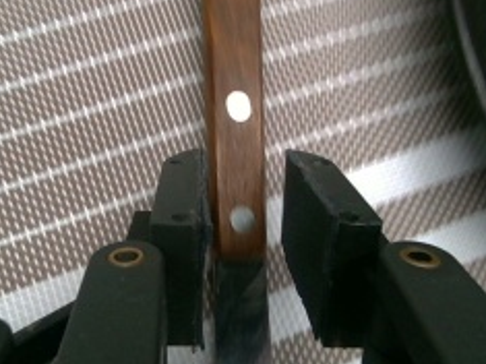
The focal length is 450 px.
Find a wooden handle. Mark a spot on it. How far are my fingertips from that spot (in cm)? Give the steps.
Where the fingertips would meet: at (238, 190), depth: about 11.2 cm
Wooden handle: at (226, 145), depth: about 9.6 cm
Forward = object depth - fingertip depth = 9.6 - 11.2 = -1.6 cm
Right of the fingertips: about -0.4 cm
Down from the fingertips: about -1.0 cm
Total distance = sqrt(forward^2 + right^2 + down^2) = sqrt((-1.6)^2 + (-0.4)^2 + (-1.0)^2) = 1.9 cm
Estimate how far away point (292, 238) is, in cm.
9.2
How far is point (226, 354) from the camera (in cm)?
9.4
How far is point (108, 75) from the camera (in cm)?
12.0
